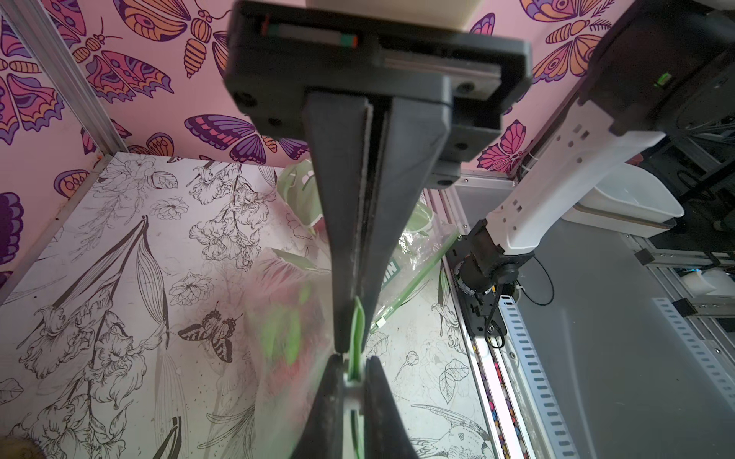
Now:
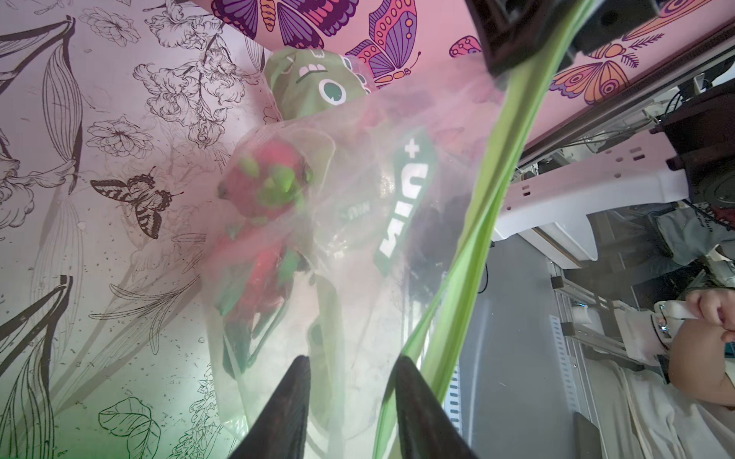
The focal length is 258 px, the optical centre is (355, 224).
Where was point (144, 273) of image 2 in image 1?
[229, 395]
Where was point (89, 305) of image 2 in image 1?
[196, 437]
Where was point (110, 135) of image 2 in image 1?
[184, 290]
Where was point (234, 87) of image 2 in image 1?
[259, 210]
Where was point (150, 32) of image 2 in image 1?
[194, 199]
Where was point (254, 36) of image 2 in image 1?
[265, 161]
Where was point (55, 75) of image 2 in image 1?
[143, 262]
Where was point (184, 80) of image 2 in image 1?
[224, 223]
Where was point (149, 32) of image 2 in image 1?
[193, 199]
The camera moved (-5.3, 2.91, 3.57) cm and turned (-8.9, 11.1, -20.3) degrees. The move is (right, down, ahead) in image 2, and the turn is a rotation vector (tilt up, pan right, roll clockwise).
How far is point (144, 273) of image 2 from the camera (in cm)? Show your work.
Match in image 1: (229, 395)
Lens distortion: small, but non-square pixels can throw off triangulation
Depth ≈ 29.2 cm
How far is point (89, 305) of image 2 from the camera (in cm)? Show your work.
Match in image 1: (196, 437)
Lens distortion: small, but non-square pixels can throw off triangulation
Depth ≈ 26.2 cm
